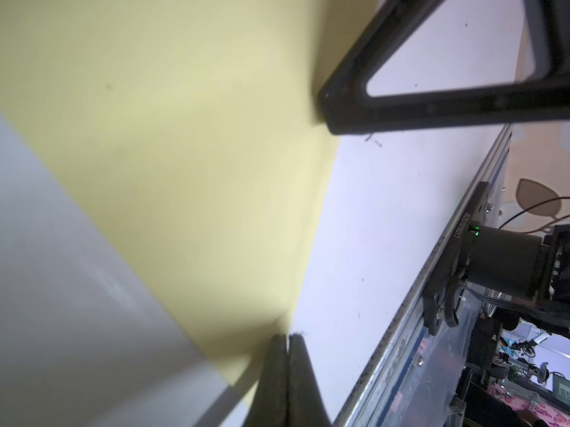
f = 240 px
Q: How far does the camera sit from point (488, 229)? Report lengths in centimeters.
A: 25.9 cm.
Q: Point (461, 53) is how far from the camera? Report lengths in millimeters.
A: 170 mm.
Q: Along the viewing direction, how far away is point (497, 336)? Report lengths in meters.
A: 0.557 m.
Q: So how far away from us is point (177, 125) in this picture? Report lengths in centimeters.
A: 5.3 cm.
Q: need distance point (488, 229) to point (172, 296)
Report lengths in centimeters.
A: 31.9 cm.
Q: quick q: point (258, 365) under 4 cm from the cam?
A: No.
